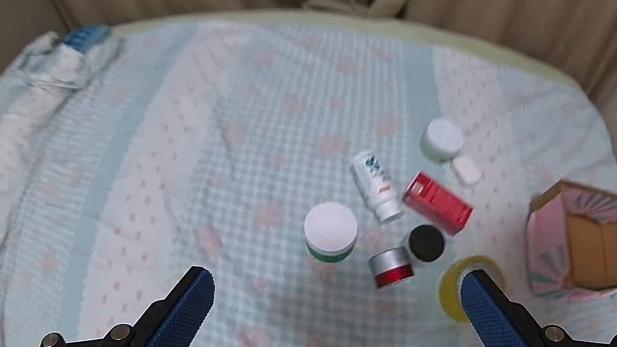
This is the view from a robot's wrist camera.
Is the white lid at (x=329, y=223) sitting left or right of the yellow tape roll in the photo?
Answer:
left
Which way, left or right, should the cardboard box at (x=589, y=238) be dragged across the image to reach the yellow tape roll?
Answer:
left
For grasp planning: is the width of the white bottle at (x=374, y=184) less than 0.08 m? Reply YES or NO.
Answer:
YES
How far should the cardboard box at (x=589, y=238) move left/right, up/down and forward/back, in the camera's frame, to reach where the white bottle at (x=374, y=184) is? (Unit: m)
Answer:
0.451 m to the left, 0.104 m up, 0.018 m back
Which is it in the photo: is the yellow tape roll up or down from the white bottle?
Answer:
down
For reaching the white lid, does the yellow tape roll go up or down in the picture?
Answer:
up
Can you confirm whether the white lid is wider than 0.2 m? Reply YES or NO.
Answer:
NO
